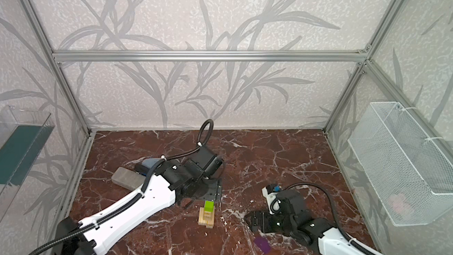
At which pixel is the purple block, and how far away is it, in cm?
(261, 242), 88.6 cm
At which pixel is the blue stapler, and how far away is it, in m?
(142, 169), 1.046 m
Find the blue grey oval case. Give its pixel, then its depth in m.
(149, 162), 1.075 m
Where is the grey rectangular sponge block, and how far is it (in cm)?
(128, 178), 102.3 cm
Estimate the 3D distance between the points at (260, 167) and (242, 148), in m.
0.130
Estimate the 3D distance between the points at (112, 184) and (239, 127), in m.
0.664
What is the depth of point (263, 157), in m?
1.136
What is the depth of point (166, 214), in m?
0.964
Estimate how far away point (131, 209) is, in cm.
47.1
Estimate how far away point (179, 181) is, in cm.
52.4
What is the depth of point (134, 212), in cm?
47.2
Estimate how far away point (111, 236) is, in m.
0.444
